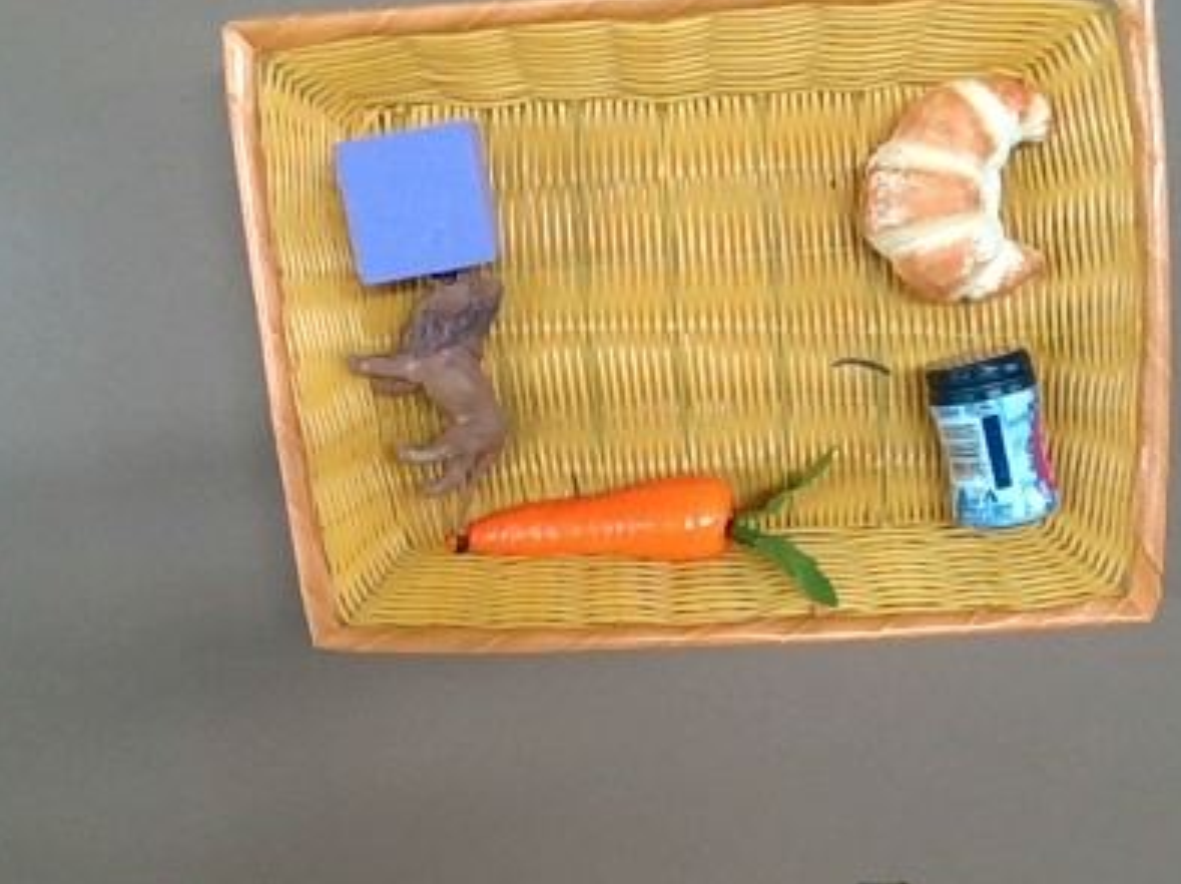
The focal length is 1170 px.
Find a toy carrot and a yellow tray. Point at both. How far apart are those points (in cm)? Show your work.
Toy carrot: pixel (671, 521), depth ≈ 55.7 cm
Yellow tray: pixel (680, 133), depth ≈ 55.4 cm
Gap across the image ≈ 18.5 cm
Depth gap = 55.7 - 55.4 = 0.3 cm
Distance = sqrt(gap across the image^2 + depth gap^2) = sqrt(18.5^2 + 0.3^2) = 18.5 cm
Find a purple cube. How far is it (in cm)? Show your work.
Location: (419, 205)
Edges: (347, 215), (489, 189)
Size in pixels = sqrt((489 - 347)^2 + (215 - 189)^2) = 144 px
Real size ≈ 6.2 cm
Depth = focal length * real size / size in pixels = 1170 * 6.2 / 144 = 50.4 cm
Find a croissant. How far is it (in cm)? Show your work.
Location: (933, 178)
Edges: (949, 300), (959, 83)
Size in pixels = sqrt((959 - 949)^2 + (300 - 83)^2) = 217 px
Real size ≈ 9.4 cm
Depth = focal length * real size / size in pixels = 1170 * 9.4 / 217 = 50.7 cm
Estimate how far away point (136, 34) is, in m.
0.56
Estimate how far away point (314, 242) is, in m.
0.54
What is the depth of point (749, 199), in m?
0.56
